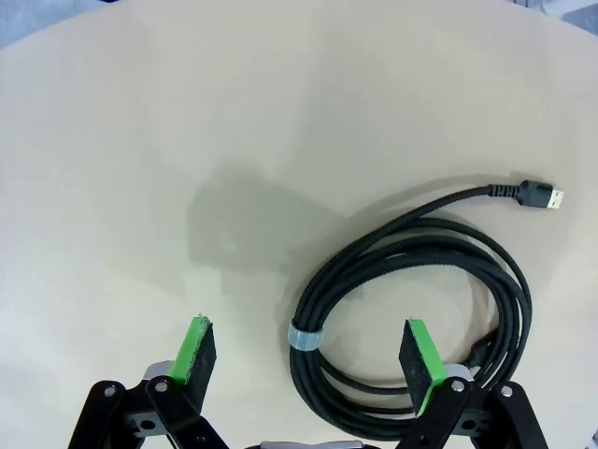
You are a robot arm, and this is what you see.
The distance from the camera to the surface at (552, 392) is 8 in.
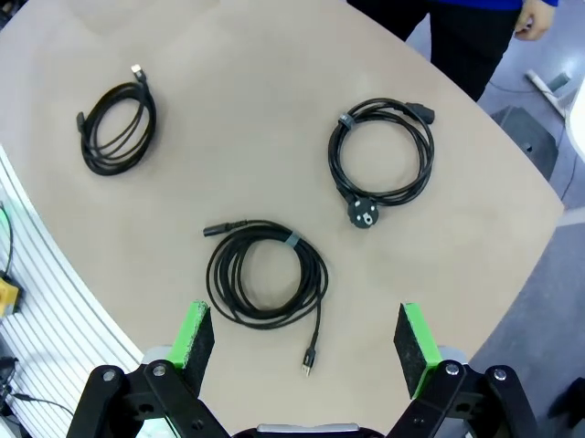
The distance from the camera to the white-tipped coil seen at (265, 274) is 16 in.
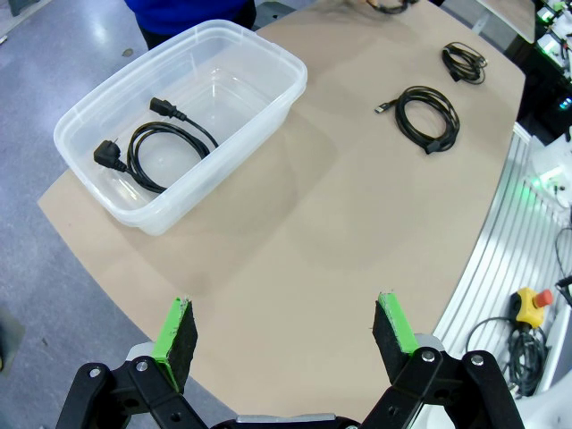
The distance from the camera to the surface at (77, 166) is 13 in.
